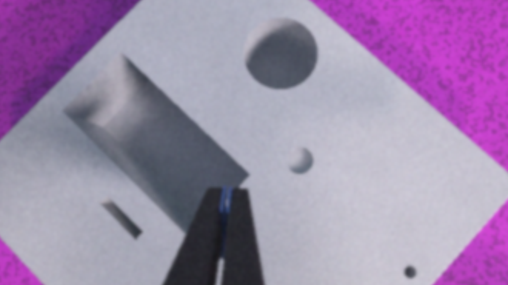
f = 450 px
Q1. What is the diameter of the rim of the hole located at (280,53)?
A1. 3.0 cm

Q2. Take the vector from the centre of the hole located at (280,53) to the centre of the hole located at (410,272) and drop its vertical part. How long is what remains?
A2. 9.9 cm

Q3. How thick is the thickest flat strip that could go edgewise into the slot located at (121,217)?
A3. 0.4 cm

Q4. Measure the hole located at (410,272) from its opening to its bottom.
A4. 0.7 cm

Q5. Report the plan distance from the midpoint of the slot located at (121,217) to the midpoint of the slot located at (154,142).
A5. 3.2 cm

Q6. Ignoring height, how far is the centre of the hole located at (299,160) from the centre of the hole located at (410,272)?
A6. 5.9 cm

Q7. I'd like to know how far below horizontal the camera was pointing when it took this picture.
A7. 84°

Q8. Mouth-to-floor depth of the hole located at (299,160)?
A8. 0.3 cm

